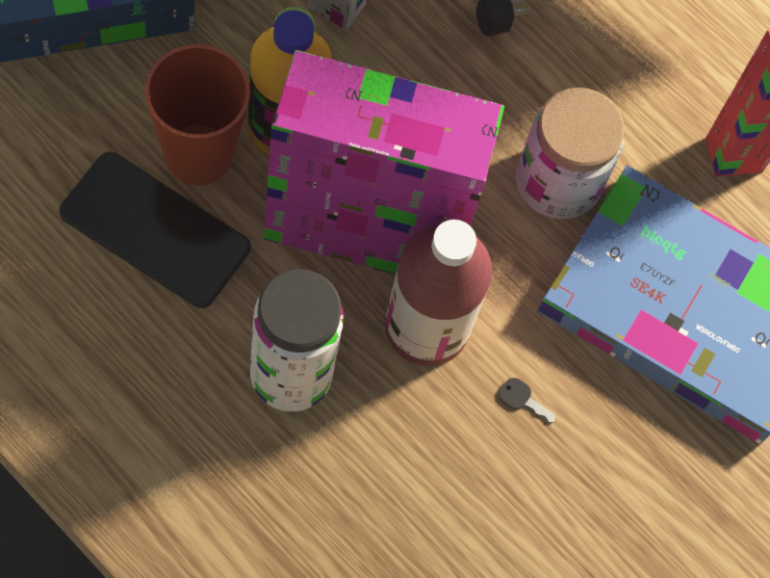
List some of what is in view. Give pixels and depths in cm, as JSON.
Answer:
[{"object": "plug", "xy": [497, 15], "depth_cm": 151.8}, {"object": "jar", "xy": [295, 339], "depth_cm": 127.8}]

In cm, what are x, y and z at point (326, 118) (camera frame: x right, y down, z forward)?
(-4.1, -11.9, 127.9)

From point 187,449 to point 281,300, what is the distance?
0.176 meters

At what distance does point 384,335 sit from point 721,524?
299 millimetres

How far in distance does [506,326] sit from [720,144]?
233mm

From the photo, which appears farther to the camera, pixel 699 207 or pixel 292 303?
pixel 699 207

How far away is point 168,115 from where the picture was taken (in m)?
1.455

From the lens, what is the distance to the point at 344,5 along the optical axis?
1.505m

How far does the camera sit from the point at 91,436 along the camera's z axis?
1.394m

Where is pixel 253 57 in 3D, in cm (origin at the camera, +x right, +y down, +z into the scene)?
(-10.0, -17.6, 139.3)

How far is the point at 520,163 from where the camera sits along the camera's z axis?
1.477m

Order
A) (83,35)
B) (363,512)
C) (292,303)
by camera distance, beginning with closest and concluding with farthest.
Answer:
1. (292,303)
2. (363,512)
3. (83,35)

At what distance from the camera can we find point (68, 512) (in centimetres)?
137.1

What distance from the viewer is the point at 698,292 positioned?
144.8 centimetres

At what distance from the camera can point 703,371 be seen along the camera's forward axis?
142.4cm

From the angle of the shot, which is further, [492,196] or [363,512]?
[492,196]

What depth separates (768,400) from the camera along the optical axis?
1.420m

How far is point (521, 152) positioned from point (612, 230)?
0.109 m
